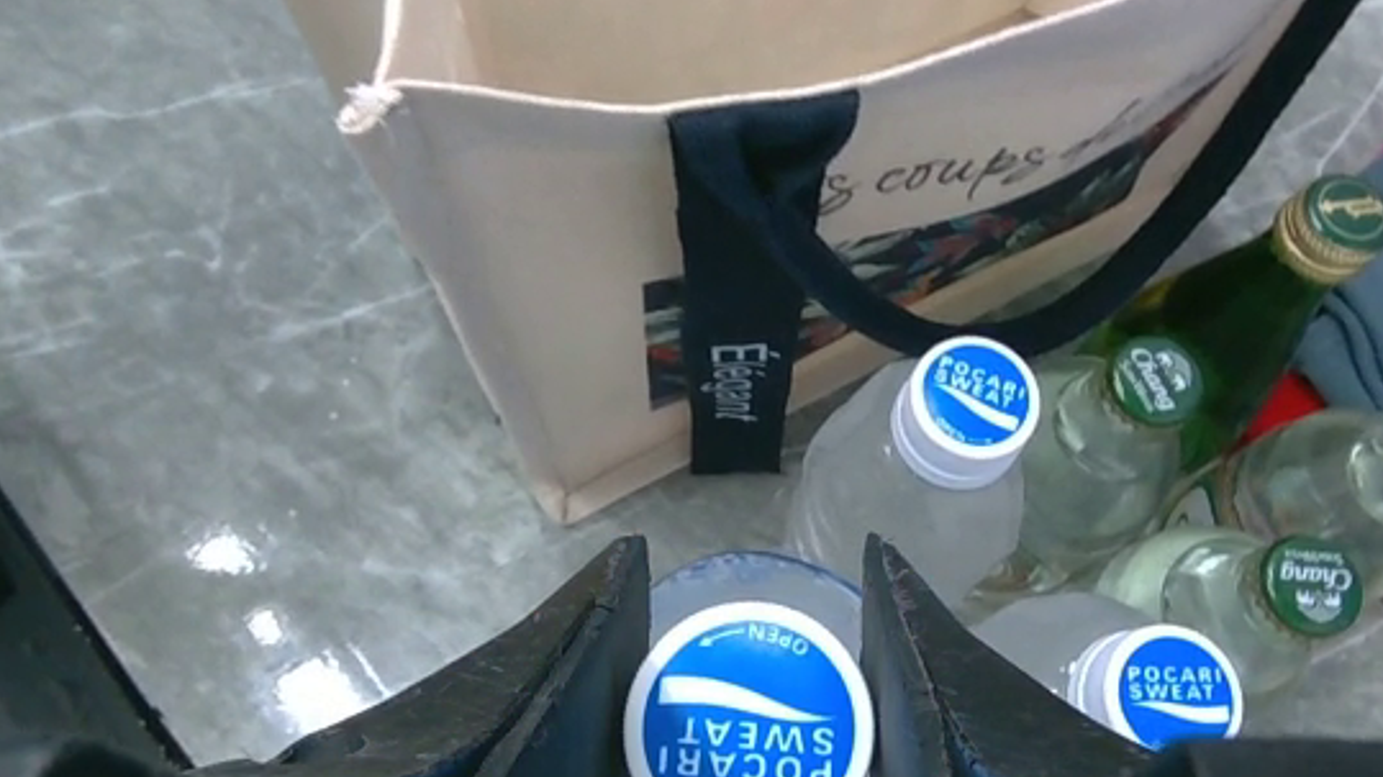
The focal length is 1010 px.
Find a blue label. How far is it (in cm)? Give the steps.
Location: (978, 396)
Endpoints: (924, 393), (1027, 393)
Size in the image = 1027 - 924 = 103 px
Physical size: about 2.3 cm
Distance from the camera = focal length * physical size / size in the image = 1010 * 2.3 / 103 = 22.6 cm
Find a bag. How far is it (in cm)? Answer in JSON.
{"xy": [727, 106], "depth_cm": 19.1}
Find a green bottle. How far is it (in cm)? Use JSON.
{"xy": [1240, 311], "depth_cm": 31.4}
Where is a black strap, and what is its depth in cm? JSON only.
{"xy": [745, 157], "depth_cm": 19.8}
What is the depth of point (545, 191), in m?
0.221
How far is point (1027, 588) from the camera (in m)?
0.386
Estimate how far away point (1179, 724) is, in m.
0.204
